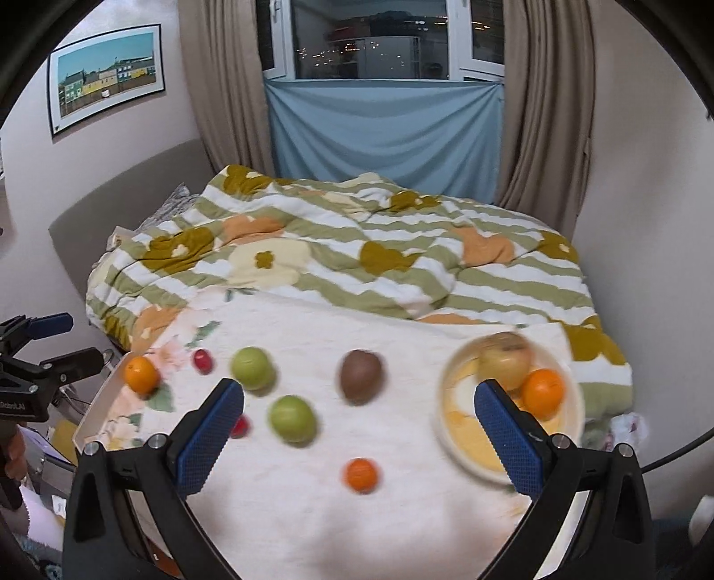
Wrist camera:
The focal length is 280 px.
<question>I'd like the distance from the camera to the spot at (508, 296). No need to be exact.</question>
<answer>27 inches</answer>
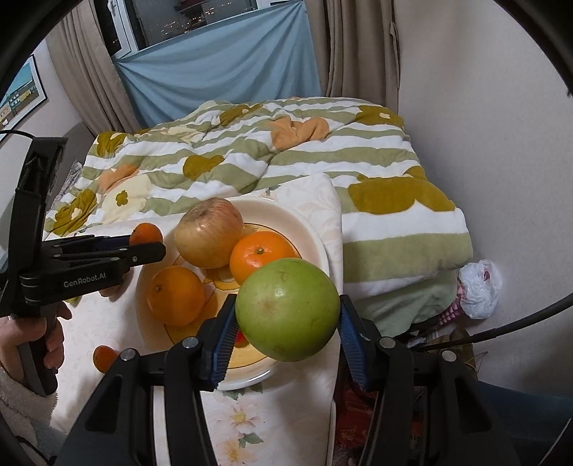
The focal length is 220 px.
<question>I'd like the distance from the camera to the spot at (129, 151). No need to be exact.</question>
<answer>29 inches</answer>
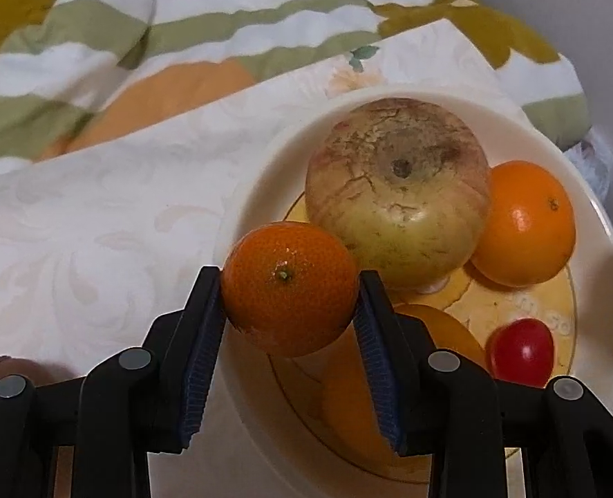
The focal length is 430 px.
<question>I'd like the distance from the camera to the spot at (91, 158). No need to be exact.</question>
<answer>8 inches</answer>
